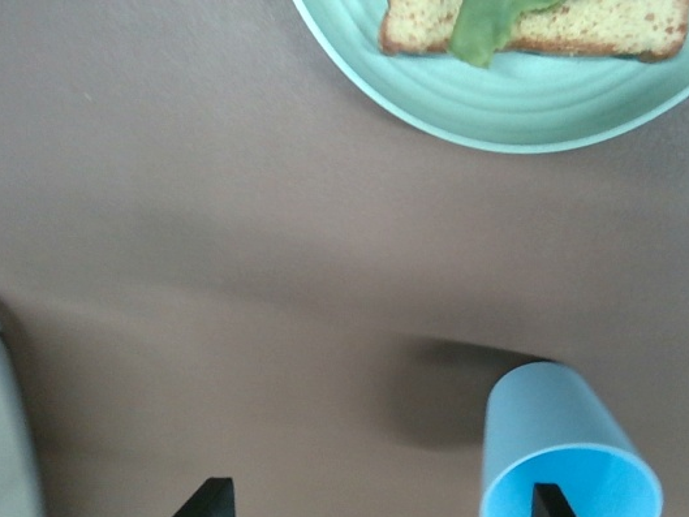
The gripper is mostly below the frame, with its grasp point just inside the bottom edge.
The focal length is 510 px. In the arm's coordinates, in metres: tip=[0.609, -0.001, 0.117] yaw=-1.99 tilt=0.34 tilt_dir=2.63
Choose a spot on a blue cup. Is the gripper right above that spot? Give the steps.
Blue cup: pixel (548, 435)
Going straight down, the gripper lands at: (402, 340)
Offset right in the picture ≈ 0.066 m
Offset up in the picture ≈ -0.010 m
Picture right, in the arm's axes = (cos(yaw), sin(yaw)) = (cos(-1.99), sin(-1.99)) = (-0.407, -0.913)
Picture up, in the arm's axes = (-sin(yaw), cos(yaw)) = (0.913, -0.407)
Move = offset right × picture right + offset up × picture up = 0.066 × (-0.407, -0.913) + (-0.010) × (0.913, -0.407) = (-0.036, -0.056) m
Goal = tip + move = (0.609, -0.001) + (-0.036, -0.056) = (0.573, -0.057) m
Length of the move = √((-0.036)² + (-0.056)²) = 0.067 m
Lined up (within 0.02 m)? 0.067 ≥ 0.02, so no
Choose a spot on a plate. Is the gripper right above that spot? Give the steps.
Plate: pixel (529, 104)
Going straight down, the gripper lands at: (402, 340)
Offset right in the picture ≈ 0.058 m
Offset up in the picture ≈ 0.118 m
Picture right, in the arm's axes = (cos(yaw), sin(yaw)) = (cos(-1.99), sin(-1.99)) = (-0.407, -0.913)
Picture up, in the arm's axes = (-sin(yaw), cos(yaw)) = (0.913, -0.407)
Move = offset right × picture right + offset up × picture up = 0.058 × (-0.407, -0.913) + 0.118 × (0.913, -0.407) = (0.084, -0.101) m
Goal = tip + move = (0.609, -0.001) + (0.084, -0.101) = (0.693, -0.102) m
Length of the move = √(0.084² + (-0.101)²) = 0.131 m
Lined up (within 0.02 m)? 0.131 ≥ 0.02, so no
